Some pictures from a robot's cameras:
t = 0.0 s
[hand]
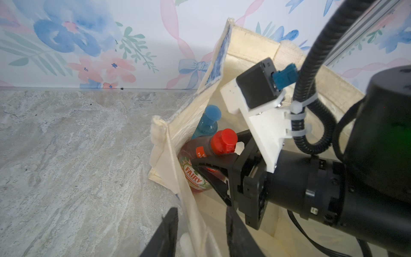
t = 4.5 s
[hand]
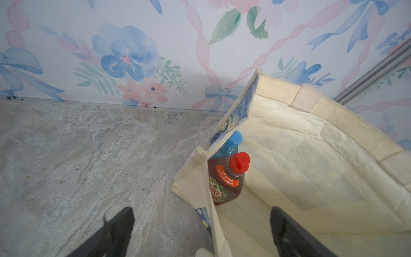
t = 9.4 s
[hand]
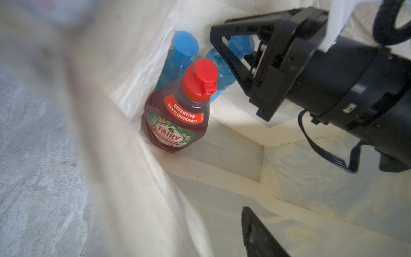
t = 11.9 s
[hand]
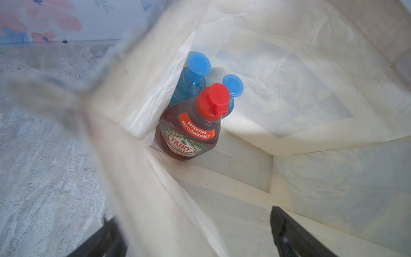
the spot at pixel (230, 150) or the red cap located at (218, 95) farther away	The spot at pixel (230, 150).
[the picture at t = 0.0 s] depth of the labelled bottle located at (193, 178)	0.274 m.
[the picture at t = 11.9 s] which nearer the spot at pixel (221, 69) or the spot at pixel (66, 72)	The spot at pixel (221, 69).
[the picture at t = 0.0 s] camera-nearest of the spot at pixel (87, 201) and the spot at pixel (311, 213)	The spot at pixel (311, 213).
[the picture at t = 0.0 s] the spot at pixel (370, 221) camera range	0.106 m.
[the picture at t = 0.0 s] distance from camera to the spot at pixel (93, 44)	0.324 m.
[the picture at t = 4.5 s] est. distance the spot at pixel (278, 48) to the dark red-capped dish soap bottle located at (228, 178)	0.381 m.
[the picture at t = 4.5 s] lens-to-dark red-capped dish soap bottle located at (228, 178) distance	0.240 m.
